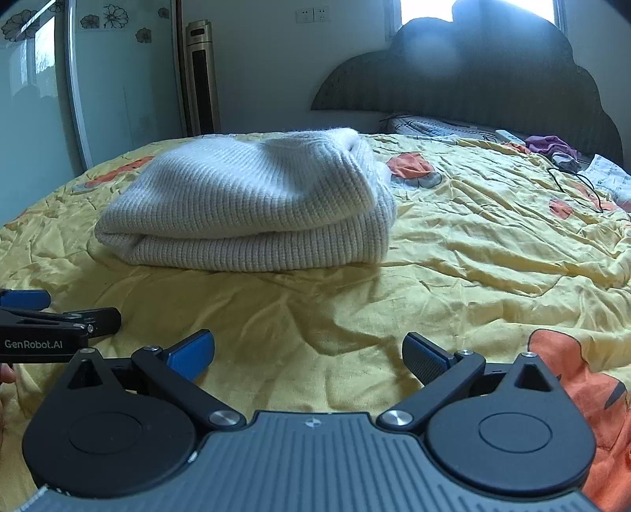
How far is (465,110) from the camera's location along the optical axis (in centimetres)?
121.0

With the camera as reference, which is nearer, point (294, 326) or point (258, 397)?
point (258, 397)

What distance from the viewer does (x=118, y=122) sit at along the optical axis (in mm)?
954

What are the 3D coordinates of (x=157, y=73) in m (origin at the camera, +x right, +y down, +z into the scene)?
(-0.787, -0.980, 1.115)

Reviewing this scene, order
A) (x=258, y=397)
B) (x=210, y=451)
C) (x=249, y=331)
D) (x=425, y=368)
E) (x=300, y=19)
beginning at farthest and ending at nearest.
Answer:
(x=300, y=19), (x=249, y=331), (x=258, y=397), (x=425, y=368), (x=210, y=451)

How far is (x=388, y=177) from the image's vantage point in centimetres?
32.7

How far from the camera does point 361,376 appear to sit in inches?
5.62

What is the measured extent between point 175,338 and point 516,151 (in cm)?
82.3

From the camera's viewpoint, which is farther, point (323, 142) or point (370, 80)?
point (370, 80)

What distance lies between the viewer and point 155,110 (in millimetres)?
1184

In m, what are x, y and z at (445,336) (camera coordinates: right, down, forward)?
(0.080, 0.043, 0.158)

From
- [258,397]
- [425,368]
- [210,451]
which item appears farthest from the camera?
[258,397]

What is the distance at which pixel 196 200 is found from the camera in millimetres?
189

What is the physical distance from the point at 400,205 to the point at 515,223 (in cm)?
13.3

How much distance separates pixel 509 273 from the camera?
0.20 metres

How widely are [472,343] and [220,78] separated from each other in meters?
1.64

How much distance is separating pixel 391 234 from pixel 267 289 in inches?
4.98

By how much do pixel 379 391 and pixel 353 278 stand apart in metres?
0.10

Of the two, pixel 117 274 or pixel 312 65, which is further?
pixel 312 65

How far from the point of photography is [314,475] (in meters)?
0.04

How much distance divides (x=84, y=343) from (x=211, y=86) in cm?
143.4

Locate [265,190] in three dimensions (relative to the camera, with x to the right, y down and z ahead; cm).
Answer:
(-3.0, -4.8, 18.8)

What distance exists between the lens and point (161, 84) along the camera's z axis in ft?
3.83
